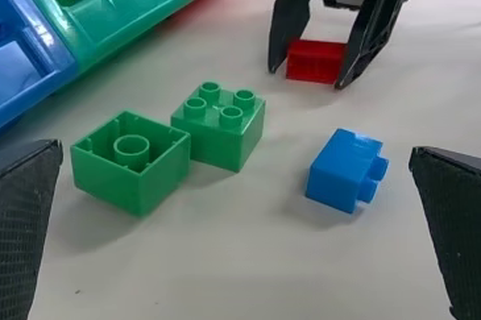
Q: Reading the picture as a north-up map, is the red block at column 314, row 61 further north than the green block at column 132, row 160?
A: yes
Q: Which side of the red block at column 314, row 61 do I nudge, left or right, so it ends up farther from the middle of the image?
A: left
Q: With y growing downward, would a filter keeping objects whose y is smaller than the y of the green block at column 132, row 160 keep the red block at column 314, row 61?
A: yes
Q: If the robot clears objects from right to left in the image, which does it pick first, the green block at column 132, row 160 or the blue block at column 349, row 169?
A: the blue block
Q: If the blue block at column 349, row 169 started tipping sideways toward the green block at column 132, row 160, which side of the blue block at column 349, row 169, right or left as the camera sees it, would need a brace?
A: left
